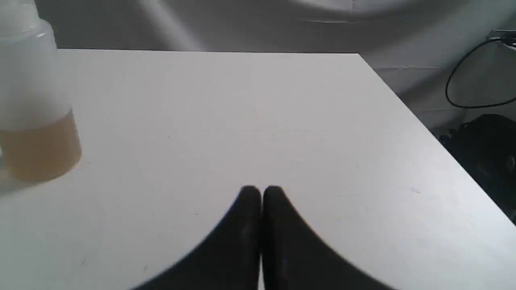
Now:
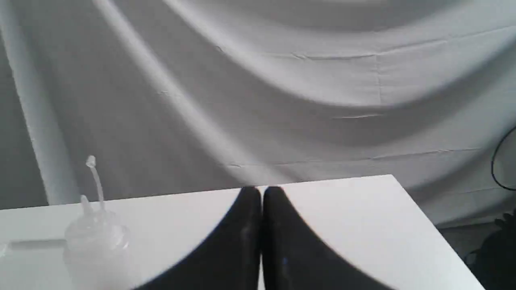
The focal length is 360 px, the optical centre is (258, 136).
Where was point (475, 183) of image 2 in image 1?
[429, 104]
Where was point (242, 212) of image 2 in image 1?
on the gripper
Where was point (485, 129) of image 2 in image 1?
[447, 48]
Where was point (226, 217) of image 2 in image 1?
on the gripper
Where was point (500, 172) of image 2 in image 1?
[453, 92]
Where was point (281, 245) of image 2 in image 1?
on the gripper
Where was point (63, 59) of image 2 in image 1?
out of view
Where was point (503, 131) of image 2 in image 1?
[463, 52]
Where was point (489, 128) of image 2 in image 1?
[450, 47]
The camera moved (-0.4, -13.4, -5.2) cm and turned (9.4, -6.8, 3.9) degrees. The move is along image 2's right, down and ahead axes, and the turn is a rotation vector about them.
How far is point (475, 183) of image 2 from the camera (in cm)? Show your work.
Same point in image 1: (429, 104)
Lens distortion: small
Without the rotation = (429, 104) rotated by (-9.4, 6.8, -3.9) degrees = (483, 149)
Disparity in y = 149 - 183 = -34 px
Pixels from centre = 149 - 136 = 13 px
Depth = (focal length * move down - pixels from centre * move ahead) / disparity = (360 * (-13.4) - 13 * (-5.2)) / (-34) = (-4824 - (-67.6)) / (-34) = -4756.4 / (-34) = 139.9 cm
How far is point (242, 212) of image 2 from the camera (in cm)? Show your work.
Same point in image 1: it moves with the camera, so can't triangulate
Depth by eye ≈ 9.6 cm
